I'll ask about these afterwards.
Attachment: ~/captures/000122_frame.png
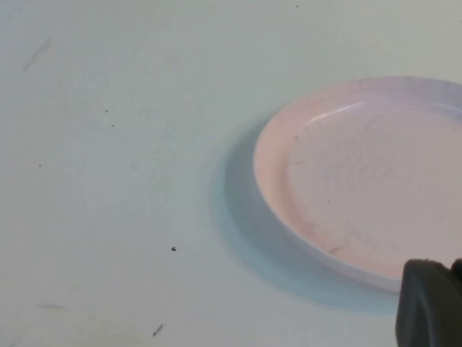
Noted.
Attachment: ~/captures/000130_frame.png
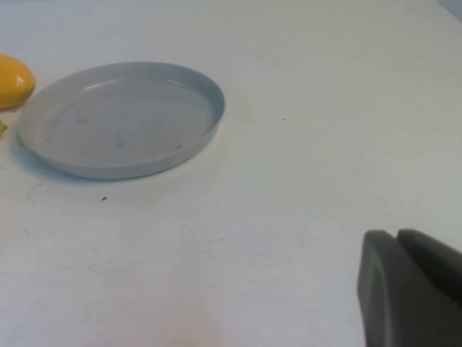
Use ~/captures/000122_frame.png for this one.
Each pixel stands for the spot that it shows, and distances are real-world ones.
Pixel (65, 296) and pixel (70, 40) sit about 292 millimeters from each other.
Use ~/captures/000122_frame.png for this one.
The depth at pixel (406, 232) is 291 millimeters.
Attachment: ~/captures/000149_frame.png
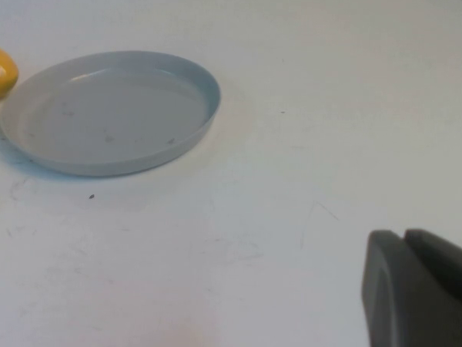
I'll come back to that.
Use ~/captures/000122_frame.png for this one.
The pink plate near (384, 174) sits 329 millimeters from the camera.
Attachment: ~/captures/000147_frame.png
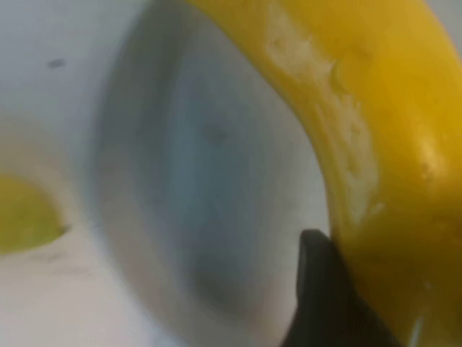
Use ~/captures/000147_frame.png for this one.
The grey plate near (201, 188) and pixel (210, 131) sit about 28 millimeters from each other.
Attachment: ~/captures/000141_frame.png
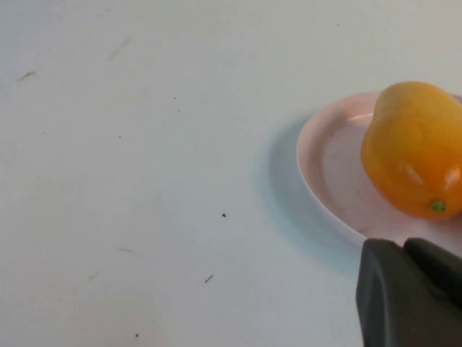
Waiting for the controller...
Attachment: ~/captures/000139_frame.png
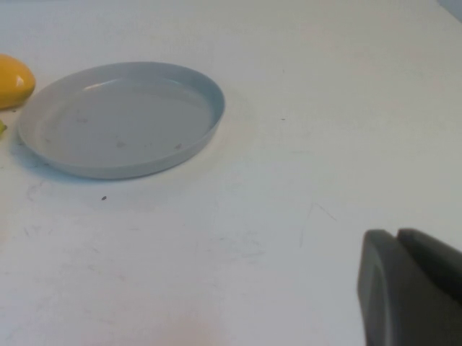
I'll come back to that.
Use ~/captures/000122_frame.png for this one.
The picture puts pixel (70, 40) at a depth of 488 millimeters.
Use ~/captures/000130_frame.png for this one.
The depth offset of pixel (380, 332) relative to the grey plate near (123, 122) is -325 millimeters.
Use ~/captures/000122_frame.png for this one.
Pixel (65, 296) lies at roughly 270 millimeters from the camera.
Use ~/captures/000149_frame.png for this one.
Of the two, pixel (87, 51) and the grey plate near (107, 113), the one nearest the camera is the grey plate near (107, 113).
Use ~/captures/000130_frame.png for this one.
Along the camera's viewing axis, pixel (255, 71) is 514 millimeters out.
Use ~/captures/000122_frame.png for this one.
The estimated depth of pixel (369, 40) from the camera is 475 millimeters.
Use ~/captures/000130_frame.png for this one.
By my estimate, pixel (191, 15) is 650 millimeters from the camera.
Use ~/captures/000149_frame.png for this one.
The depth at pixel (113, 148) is 387 millimeters.
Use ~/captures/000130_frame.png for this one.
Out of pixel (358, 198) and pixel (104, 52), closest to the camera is pixel (358, 198).
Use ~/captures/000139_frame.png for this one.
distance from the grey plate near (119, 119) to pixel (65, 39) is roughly 219 millimeters
